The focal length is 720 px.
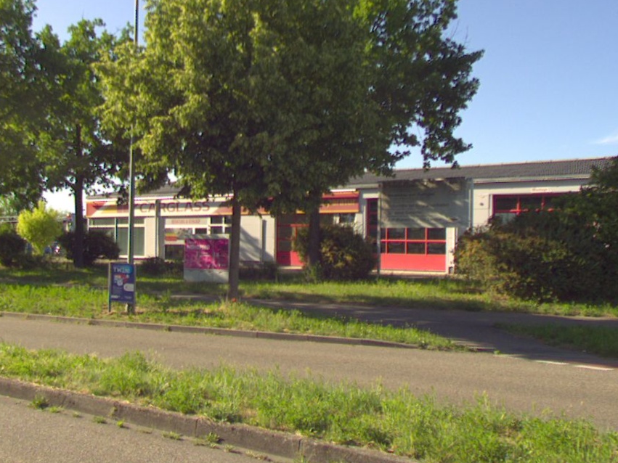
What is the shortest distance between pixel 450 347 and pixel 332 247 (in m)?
10.8

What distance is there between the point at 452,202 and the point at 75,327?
1353cm

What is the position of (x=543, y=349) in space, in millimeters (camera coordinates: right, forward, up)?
(4237, 14114, -2113)

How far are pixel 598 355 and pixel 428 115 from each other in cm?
1054

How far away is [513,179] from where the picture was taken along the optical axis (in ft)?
106

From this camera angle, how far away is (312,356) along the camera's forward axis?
38.1 feet

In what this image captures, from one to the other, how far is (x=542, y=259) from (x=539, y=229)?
4.81 ft

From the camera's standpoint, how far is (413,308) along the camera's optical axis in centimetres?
1956

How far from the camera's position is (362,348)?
43.6ft

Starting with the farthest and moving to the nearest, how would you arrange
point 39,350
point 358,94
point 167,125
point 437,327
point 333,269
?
1. point 333,269
2. point 437,327
3. point 358,94
4. point 167,125
5. point 39,350

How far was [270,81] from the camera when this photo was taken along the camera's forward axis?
1504 cm

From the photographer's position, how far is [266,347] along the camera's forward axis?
12576 millimetres

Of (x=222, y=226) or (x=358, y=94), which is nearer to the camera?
(x=358, y=94)

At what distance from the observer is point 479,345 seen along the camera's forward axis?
46.8ft

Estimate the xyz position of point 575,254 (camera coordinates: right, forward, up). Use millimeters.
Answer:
(6705, 19734, -578)

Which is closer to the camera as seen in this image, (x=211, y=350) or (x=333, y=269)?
(x=211, y=350)

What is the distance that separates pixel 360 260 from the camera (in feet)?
77.9

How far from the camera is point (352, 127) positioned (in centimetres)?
1525

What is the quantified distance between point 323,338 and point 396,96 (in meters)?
9.68

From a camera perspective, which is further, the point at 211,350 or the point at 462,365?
the point at 211,350

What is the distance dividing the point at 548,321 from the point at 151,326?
9.22m

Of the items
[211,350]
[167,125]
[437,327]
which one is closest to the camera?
[211,350]

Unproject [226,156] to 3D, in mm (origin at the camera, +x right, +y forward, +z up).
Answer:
(-1670, 14385, 1461)
